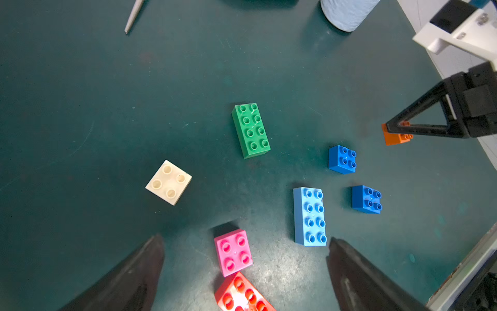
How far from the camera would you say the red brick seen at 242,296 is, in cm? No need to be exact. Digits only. 17
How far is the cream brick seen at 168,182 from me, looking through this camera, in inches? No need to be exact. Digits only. 7
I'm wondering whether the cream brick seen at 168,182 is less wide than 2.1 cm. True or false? false
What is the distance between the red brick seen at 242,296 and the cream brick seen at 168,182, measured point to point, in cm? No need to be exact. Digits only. 12
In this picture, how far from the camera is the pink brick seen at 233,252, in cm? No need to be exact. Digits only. 17
